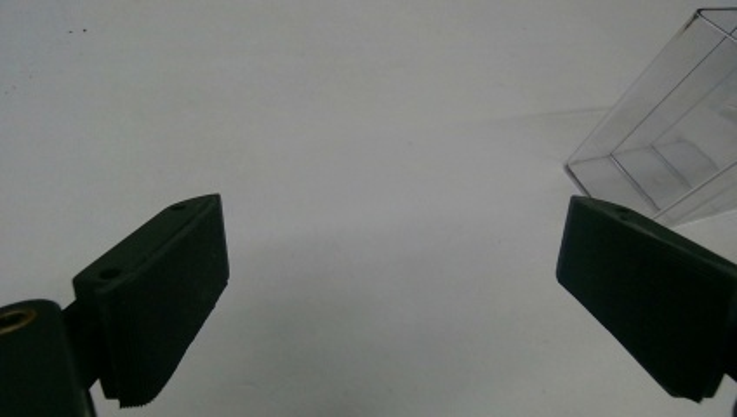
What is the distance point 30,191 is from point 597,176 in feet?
0.978

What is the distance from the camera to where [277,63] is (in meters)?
0.252

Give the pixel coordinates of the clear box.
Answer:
(668, 138)

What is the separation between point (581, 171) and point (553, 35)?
0.171m

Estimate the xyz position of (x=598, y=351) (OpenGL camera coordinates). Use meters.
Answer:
(0.109, -0.068, -0.177)

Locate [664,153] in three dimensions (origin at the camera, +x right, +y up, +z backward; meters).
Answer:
(0.148, 0.028, -0.187)

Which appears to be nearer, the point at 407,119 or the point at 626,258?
the point at 626,258

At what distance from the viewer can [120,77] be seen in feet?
0.726

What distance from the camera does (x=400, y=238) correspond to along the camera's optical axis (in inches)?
7.59

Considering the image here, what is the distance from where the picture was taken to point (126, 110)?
208mm

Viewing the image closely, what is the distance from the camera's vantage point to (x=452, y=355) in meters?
0.165

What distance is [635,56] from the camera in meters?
0.341

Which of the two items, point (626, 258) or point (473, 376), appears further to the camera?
point (473, 376)

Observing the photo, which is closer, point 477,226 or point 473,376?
point 473,376

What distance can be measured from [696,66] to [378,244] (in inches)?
6.40

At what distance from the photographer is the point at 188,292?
78 millimetres

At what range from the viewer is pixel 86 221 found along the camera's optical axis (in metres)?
0.170

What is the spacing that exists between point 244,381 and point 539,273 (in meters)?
0.149
